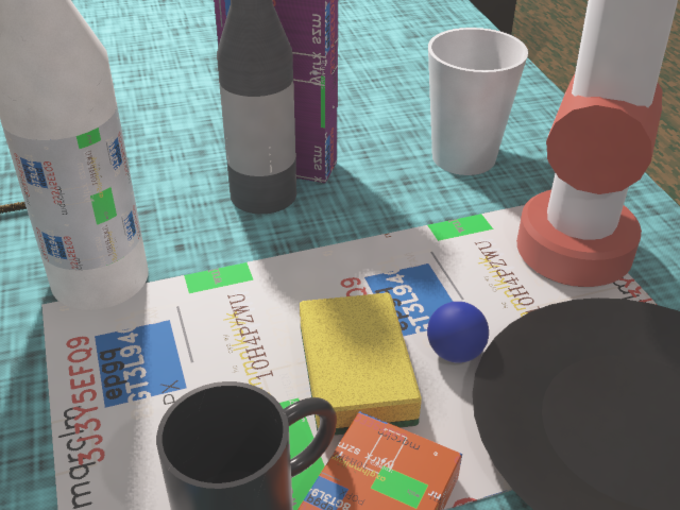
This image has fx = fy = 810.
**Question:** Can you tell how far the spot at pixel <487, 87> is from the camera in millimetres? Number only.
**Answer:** 682

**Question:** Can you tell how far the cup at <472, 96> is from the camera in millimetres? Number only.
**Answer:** 689

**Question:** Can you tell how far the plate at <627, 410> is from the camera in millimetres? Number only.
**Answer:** 535

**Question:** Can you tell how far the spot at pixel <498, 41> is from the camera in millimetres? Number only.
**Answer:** 732

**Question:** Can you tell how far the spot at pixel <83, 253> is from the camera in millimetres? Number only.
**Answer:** 573

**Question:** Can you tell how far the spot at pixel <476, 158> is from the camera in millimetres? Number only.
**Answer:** 739

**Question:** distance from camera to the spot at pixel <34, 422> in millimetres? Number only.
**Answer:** 528

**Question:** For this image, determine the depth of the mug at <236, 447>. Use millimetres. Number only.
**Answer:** 480

